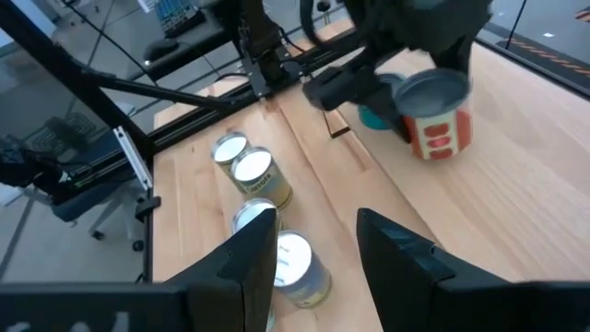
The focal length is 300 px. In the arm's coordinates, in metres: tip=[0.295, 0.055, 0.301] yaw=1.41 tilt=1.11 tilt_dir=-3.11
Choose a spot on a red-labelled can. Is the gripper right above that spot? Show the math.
Red-labelled can: pixel (435, 117)
Going straight down, the gripper lands: below the image
Gap right in the image ≈ 0.080 m
Gap up in the image ≈ 0.140 m
Image right, in the arm's axes = (cos(yaw), sin(yaw)) = (cos(1.41), sin(1.41)) = (0.160, 0.987)
Image up, in the arm's axes = (-sin(yaw), cos(yaw)) = (-0.987, 0.160)
Move = gap right * image right + gap up * image up = 0.080 * (0.160, 0.987) + 0.140 * (-0.987, 0.160) = (-0.125, 0.101) m
Goal = tip + move = (0.295, 0.055) + (-0.125, 0.101) = (0.170, 0.156) m
Distance to move = sqrt((-0.125)^2 + 0.101^2) = 0.161 m
Lined up (within 0.02 m)? 0.161 >= 0.02, so no
